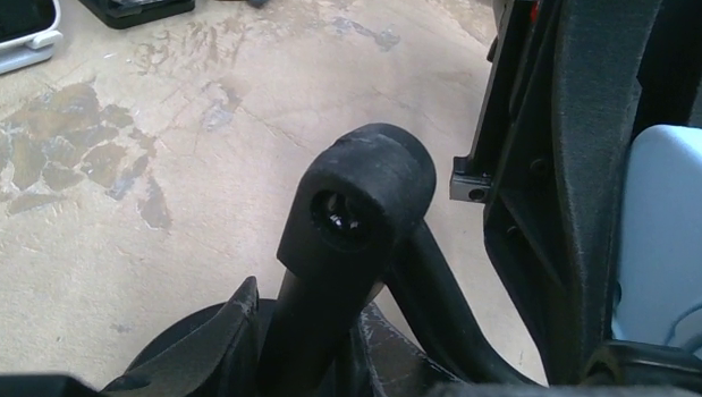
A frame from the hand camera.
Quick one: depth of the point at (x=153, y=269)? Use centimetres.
It's roughly 21.5 cm from the lens.

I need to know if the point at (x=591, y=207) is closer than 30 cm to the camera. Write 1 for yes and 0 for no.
1

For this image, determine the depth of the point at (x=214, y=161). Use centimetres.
Its depth is about 26.7 cm.

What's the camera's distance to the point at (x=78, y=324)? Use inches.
Around 7.5 in.

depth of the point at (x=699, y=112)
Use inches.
It's roughly 5.0 in from the lens.

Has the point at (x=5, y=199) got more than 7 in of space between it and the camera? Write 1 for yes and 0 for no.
1

